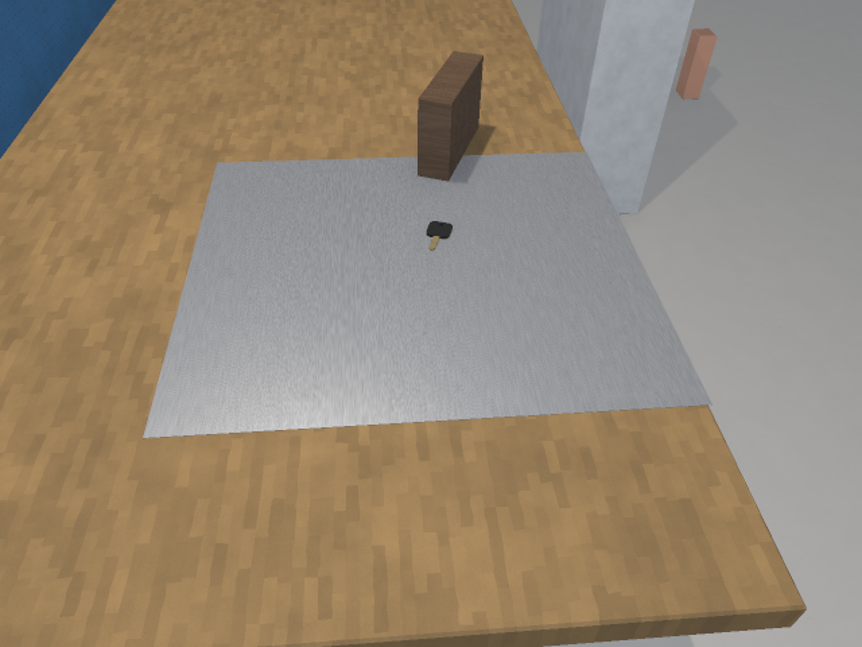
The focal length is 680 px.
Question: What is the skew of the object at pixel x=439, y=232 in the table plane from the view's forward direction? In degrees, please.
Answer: Approx. 14 degrees.

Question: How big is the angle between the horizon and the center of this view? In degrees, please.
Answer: Approx. 43 degrees.

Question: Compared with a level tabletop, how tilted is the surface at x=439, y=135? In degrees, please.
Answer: Approx. 90 degrees.

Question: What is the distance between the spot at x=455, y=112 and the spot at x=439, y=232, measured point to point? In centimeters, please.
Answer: Approx. 13.5 cm.

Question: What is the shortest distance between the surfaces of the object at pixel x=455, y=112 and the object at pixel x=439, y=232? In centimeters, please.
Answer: Approx. 7.9 cm.

